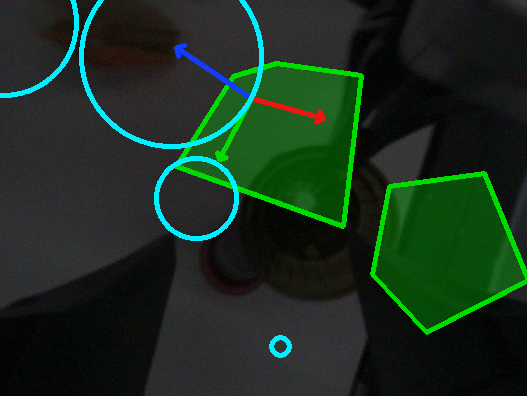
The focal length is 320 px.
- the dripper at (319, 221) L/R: Right.
